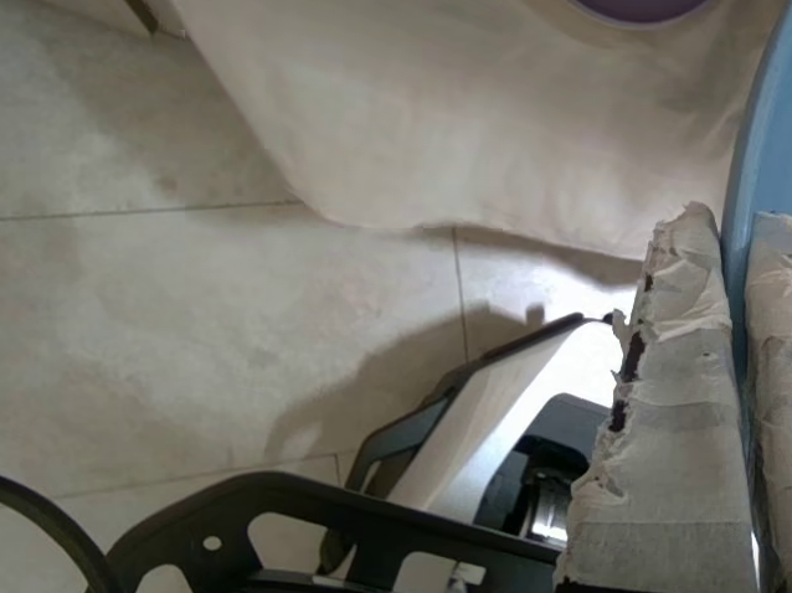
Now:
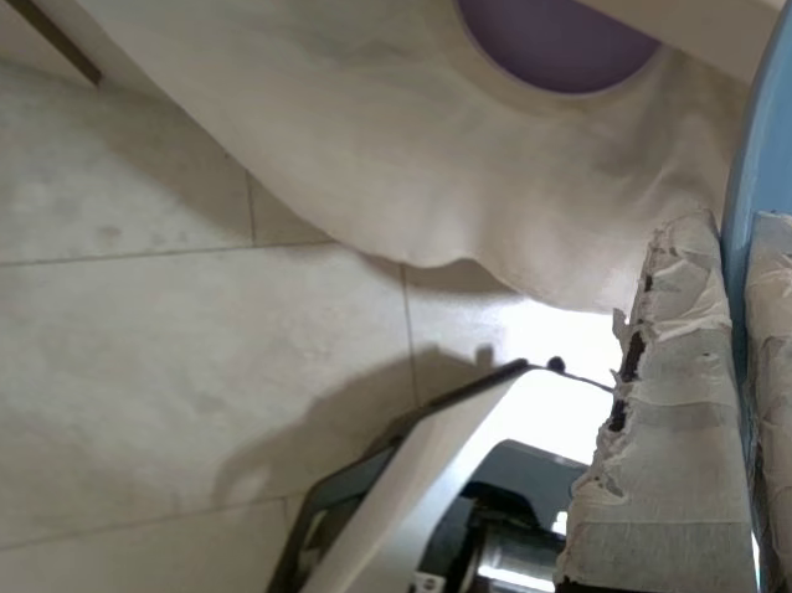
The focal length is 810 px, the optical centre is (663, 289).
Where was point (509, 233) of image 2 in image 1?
[565, 185]
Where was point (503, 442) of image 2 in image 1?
[557, 395]
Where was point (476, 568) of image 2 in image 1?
[530, 525]
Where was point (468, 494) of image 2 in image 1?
[522, 449]
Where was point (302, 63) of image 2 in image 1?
out of view
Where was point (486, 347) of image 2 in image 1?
[536, 307]
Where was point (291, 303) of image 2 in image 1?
[343, 258]
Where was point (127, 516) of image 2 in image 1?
[183, 469]
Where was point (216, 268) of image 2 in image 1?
[270, 222]
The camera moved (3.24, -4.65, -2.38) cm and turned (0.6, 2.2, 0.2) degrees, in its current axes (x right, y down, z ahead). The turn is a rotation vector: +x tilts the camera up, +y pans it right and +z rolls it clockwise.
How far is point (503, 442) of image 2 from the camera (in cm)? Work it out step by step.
Match in image 1: (557, 395)
Lens distortion: small
Without the rotation = (557, 395) rotated by (-0.6, -2.2, -0.2) degrees = (525, 405)
Parallax in y = 405 - 442 = -37 px
Pixels from centre = 405 - 289 = 116 px
Depth = (focal length * move down - pixels from centre * move ahead) / parallax = (810 * (-4.65) - 116 * (-2.38)) / (-37) = (-3766.5 - (-276.08)) / (-37) = -3490.42 / (-37) = 94.3 cm
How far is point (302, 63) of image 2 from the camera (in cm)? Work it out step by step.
Match in image 1: out of view, so can't triangulate
Depth by eye ~ 66.6 cm
